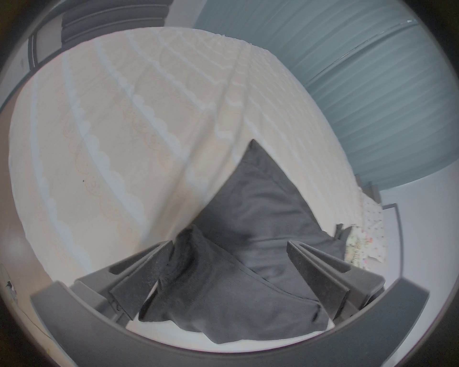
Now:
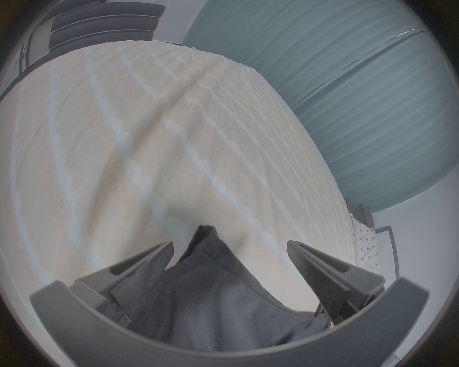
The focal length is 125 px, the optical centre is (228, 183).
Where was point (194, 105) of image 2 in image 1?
[243, 76]
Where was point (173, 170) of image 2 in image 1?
[245, 103]
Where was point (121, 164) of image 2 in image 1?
[223, 93]
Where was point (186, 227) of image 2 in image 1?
[256, 128]
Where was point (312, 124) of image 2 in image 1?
[323, 101]
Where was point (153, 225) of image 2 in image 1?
[243, 122]
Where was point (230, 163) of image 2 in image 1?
[269, 109]
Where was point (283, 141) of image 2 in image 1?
[297, 107]
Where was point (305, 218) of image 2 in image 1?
[317, 158]
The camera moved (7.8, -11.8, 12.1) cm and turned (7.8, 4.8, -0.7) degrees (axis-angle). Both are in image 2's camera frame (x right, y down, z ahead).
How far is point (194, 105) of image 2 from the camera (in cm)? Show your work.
Same point in image 1: (243, 76)
Lens distortion: too large to triangulate
Depth by eye ≈ 19.0 cm
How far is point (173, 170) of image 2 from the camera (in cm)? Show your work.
Same point in image 1: (245, 103)
Lens distortion: too large to triangulate
Depth by eye ≈ 13.2 cm
